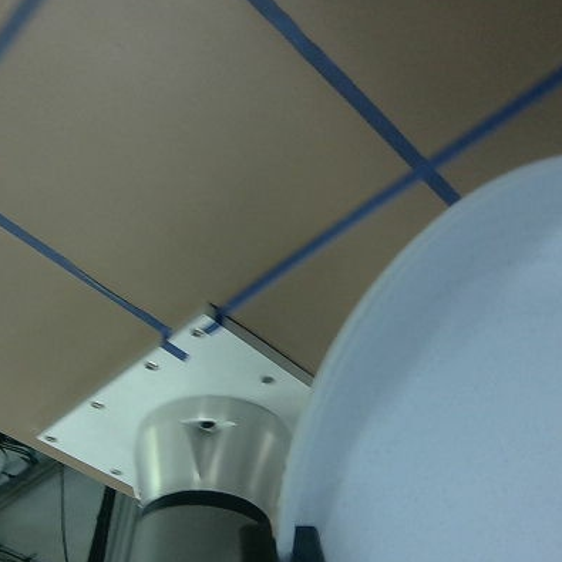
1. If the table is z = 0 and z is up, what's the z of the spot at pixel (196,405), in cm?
1.8
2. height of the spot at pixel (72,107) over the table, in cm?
0.0
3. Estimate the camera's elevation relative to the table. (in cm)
37.6
